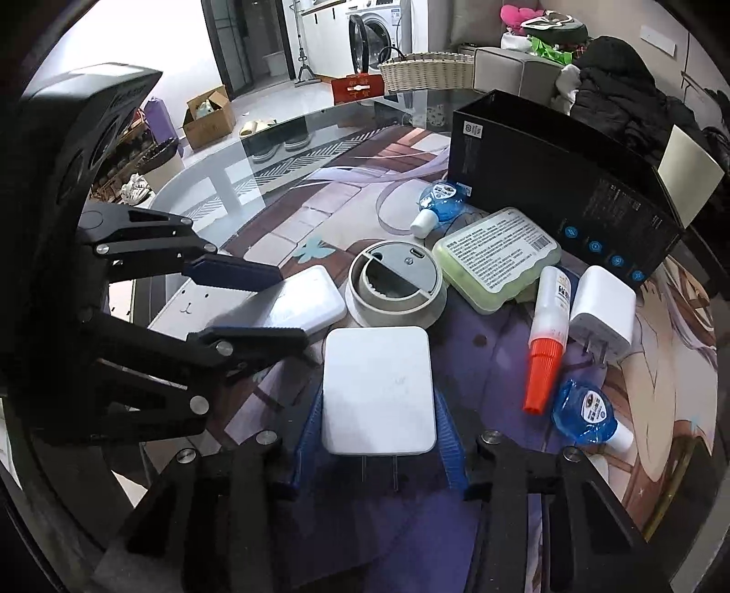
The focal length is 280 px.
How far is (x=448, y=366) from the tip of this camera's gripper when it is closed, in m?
0.037

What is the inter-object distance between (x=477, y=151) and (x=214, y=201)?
1.143 feet

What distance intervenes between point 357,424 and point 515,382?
8.3 cm

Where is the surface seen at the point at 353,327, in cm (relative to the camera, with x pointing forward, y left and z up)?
(14.9, 1.3, -0.6)

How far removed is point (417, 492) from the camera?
0.106 meters

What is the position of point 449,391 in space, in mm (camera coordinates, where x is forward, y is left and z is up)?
(104, -28, -29)

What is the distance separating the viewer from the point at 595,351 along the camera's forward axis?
0.420 feet

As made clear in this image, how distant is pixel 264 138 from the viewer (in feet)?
1.060

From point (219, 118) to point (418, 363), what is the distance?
2.084m

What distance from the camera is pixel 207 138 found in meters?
1.394

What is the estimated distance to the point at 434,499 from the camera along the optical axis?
10.4 centimetres

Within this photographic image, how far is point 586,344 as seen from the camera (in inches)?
5.05

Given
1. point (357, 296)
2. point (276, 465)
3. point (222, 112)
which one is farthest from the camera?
point (222, 112)

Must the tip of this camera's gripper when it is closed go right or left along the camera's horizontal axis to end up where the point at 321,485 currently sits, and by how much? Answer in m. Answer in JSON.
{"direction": "left", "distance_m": 0.027}

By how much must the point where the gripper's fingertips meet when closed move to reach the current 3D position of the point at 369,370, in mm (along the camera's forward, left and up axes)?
(-18, 5, 15)

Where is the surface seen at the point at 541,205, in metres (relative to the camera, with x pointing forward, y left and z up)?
(0.155, -0.110, 0.075)

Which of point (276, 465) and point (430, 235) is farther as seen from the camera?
point (430, 235)

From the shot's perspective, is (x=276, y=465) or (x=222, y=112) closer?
(x=276, y=465)

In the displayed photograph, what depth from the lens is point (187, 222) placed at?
0.128 metres

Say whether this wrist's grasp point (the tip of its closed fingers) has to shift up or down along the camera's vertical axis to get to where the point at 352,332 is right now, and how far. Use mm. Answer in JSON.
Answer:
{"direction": "up", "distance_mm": 30}

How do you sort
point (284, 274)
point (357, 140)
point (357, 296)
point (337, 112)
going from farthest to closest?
1. point (337, 112)
2. point (357, 140)
3. point (284, 274)
4. point (357, 296)

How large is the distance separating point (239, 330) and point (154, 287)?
0.534ft

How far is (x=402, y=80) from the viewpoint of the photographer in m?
0.811

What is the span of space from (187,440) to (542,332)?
0.648 feet

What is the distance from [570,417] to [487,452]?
68 millimetres

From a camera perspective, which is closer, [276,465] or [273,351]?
[276,465]

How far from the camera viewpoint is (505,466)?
63mm
